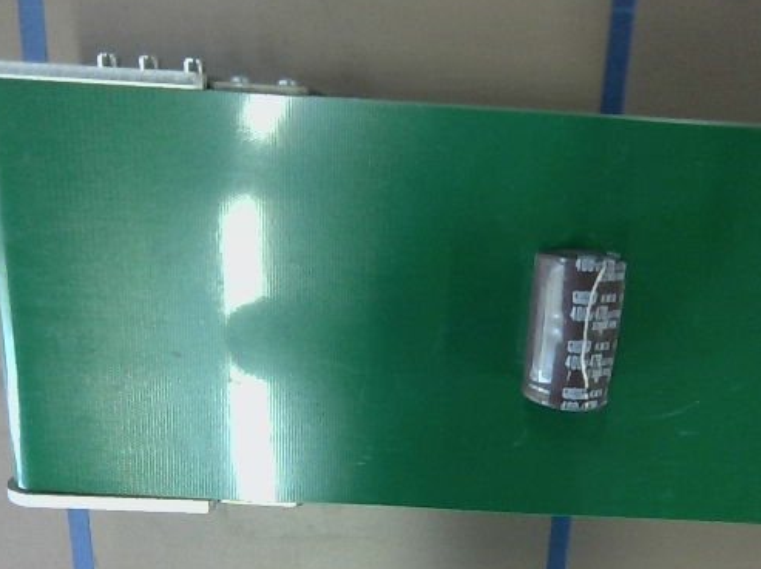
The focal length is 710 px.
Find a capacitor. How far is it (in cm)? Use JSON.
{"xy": [576, 293], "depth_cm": 24.0}
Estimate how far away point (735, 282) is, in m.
0.257
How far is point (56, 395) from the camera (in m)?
0.263
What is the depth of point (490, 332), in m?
0.261
